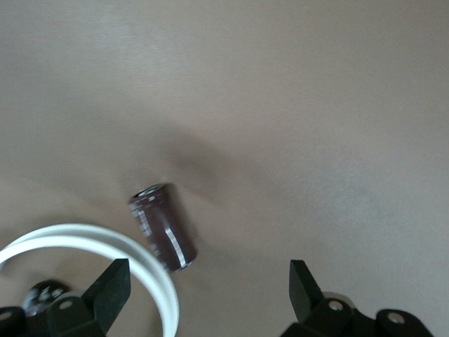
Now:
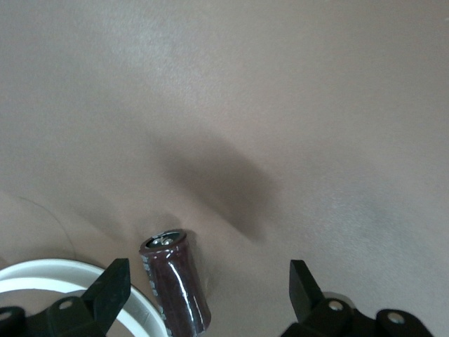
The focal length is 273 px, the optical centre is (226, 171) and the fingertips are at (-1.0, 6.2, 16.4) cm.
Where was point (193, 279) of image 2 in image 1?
[177, 220]
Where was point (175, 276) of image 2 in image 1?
[161, 218]
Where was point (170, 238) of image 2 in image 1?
[154, 188]
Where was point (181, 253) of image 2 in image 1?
[164, 200]
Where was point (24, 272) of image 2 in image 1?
[37, 236]
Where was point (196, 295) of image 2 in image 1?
[181, 235]
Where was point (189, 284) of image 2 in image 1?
[174, 226]
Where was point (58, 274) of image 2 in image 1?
[66, 233]
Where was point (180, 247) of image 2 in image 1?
[162, 194]
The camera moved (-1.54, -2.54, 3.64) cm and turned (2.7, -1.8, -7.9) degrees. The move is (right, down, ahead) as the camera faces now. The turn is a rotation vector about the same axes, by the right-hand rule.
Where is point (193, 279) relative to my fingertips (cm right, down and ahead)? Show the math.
Same point in image 1: (177, 220)
Lens distortion: small
With the camera's turn undone = (177, 220) rotated by (-2.7, 1.8, 7.9) degrees = (178, 226)
Shift in y = 226 - 279 = -53 px
Pixels from centre = 226 - 171 = 55 px
Depth = (focal length * move down - pixels from centre * move ahead) / shift = (273 * (-2.54) - 55 * 3.64) / (-53) = (-693.42 - 200.2) / (-53) = -893.62 / (-53) = 16.9 cm
Right of the camera = (x - centre x) * depth / focal length = (193 - 226) * 16.9 / 273 = -2.0 cm
Down from the camera = (y - centre y) * depth / focal length = (279 - 171) * 16.9 / 273 = 6.7 cm
Offset = (right, down, depth) - fingertips = (-2.0, 6.7, 16.9) - (-1.0, 6.2, 16.4) = (-1.0, 0.5, 0.5) cm
Would the fingertips close on that exact spot? yes
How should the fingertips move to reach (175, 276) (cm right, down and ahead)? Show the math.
Same point in image 1: (161, 218)
Lens distortion: small
With the camera's turn undone = (161, 218) rotated by (-2.7, 1.8, 7.9) degrees = (163, 222)
Shift in y = 222 - 276 = -54 px
Pixels from centre = 222 - 171 = 51 px
Depth = (focal length * move down - pixels from centre * move ahead) / shift = (273 * (-2.54) - 51 * 3.64) / (-54) = (-693.42 - 185.64) / (-54) = -879.06 / (-54) = 16.3 cm
Right of the camera = (x - centre x) * depth / focal length = (175 - 226) * 16.3 / 273 = -3.0 cm
Down from the camera = (y - centre y) * depth / focal length = (276 - 171) * 16.3 / 273 = 6.3 cm
Offset = (right, down, depth) - fingertips = (-3.0, 6.3, 16.3) - (-1.0, 6.2, 16.4) = (-2.0, 0.1, -0.1) cm
Would the fingertips close on that exact spot? maybe
